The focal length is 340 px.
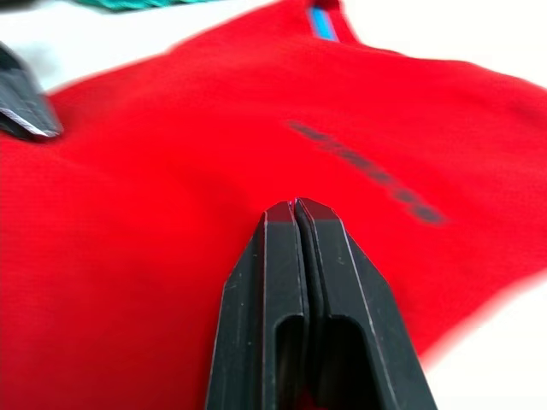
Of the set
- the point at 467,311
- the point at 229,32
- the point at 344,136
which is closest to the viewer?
the point at 467,311

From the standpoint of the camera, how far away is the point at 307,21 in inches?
7.65

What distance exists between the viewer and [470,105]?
0.144 m

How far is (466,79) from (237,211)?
12.4cm

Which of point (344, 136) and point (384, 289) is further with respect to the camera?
point (344, 136)

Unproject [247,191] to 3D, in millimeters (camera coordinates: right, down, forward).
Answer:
(-9, -3, 106)

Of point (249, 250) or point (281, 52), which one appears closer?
point (249, 250)

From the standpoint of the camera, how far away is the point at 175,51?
0.182 metres

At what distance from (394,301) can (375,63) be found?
0.139 m

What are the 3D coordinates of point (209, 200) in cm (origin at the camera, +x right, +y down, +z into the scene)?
(-2.0, -0.1, 10.5)

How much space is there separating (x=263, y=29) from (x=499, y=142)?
0.135 meters

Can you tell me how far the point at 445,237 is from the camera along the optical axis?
9.5cm

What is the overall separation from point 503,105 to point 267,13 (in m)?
0.137

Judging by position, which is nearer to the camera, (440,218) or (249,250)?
(249,250)

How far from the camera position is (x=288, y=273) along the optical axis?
63 mm

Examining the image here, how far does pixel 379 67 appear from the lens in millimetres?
164

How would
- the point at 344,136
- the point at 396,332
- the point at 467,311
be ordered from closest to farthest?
1. the point at 396,332
2. the point at 467,311
3. the point at 344,136

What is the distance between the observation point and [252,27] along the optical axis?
0.193m

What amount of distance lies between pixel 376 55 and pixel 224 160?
106mm

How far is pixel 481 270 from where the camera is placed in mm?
87

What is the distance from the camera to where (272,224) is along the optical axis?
0.074m

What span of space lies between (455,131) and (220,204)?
0.330ft

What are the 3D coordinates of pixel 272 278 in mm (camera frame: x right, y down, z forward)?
(0, 14, 62)
